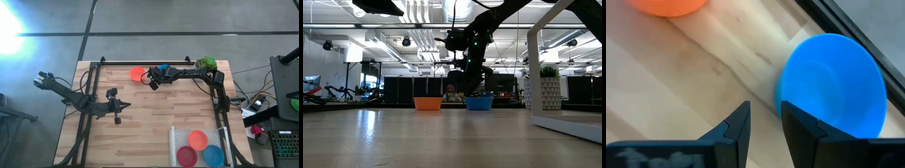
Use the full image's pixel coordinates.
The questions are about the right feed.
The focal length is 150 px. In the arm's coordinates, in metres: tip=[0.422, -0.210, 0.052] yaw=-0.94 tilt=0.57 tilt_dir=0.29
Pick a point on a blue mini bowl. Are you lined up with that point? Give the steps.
Blue mini bowl: pixel (835, 84)
Spot straight below the gripper: (753, 109)
Gap right in the picture ≈ 0.100 m
Gap up in the picture ≈ 0.030 m
Picture right, in the arm's axes = (cos(yaw), sin(yaw)) = (cos(-0.94), sin(-0.94)) = (0.590, -0.808)
Picture up, in the arm's axes = (-sin(yaw), cos(yaw)) = (0.808, 0.590)
Move = gap right × picture right + gap up × picture up = 0.100 × (0.590, -0.808) + 0.030 × (0.808, 0.590) = (0.083, -0.063) m
Target = tip + move = (0.422, -0.210) + (0.083, -0.063) = (0.505, -0.273) m
Length of the move = √(0.083² + (-0.063)²) = 0.104 m
Lined up (within 0.02 m)? 0.104 ≥ 0.02, so no
